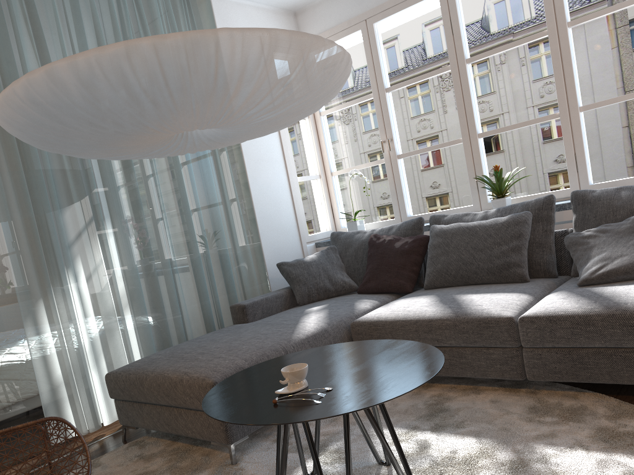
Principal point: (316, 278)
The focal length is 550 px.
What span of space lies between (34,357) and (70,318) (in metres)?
0.28

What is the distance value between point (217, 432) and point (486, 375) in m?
1.29

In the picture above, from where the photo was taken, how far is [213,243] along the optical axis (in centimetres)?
389

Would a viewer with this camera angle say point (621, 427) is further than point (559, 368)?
No

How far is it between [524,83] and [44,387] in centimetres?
6021

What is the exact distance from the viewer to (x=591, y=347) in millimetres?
2317

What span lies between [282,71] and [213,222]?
6.97ft

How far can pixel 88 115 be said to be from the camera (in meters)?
1.86

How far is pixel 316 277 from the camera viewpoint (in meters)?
3.87

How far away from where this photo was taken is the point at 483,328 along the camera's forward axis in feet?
8.46

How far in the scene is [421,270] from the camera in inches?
146

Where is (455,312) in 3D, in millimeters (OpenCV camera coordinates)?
(696, 167, 2740)

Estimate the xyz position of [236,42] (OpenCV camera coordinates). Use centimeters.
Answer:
(-25, -75, 172)

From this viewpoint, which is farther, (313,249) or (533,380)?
(313,249)

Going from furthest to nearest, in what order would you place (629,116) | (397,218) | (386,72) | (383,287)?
(629,116) > (386,72) > (397,218) > (383,287)

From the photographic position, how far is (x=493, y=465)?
198 cm

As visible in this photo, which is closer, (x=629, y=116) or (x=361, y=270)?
(x=361, y=270)

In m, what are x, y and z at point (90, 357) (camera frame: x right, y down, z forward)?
(-1.31, 0.45, 3.16)

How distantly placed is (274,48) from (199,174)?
7.05ft

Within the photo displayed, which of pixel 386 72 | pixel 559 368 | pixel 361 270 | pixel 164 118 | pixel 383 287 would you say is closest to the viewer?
pixel 164 118

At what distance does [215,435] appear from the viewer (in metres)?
2.47

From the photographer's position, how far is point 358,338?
3075 millimetres

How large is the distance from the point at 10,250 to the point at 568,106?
136 inches
